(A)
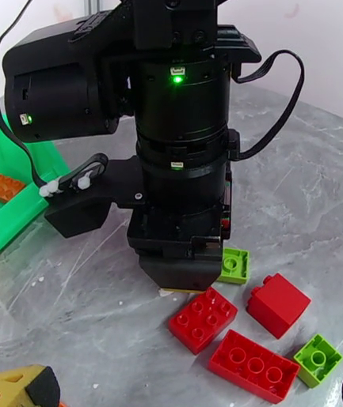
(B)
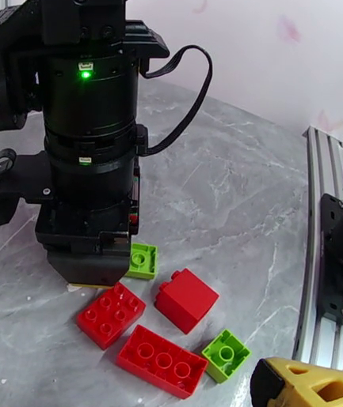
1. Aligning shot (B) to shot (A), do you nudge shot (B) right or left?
right
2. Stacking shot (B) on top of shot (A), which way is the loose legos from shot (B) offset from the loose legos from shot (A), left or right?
left
